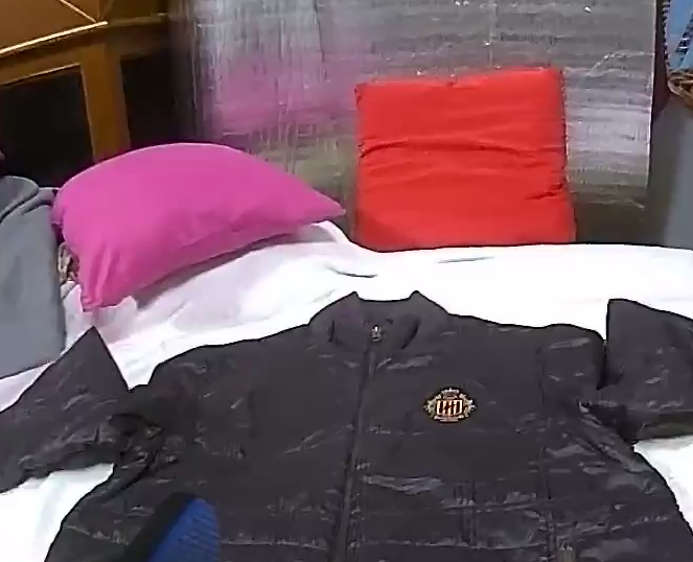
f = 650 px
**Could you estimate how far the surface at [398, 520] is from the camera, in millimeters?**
413

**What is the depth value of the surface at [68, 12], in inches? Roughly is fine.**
45

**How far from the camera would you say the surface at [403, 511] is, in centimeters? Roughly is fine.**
42

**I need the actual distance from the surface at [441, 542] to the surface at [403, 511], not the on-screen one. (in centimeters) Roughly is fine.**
4

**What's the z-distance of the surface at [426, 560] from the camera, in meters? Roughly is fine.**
0.38

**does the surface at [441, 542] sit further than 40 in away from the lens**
No.

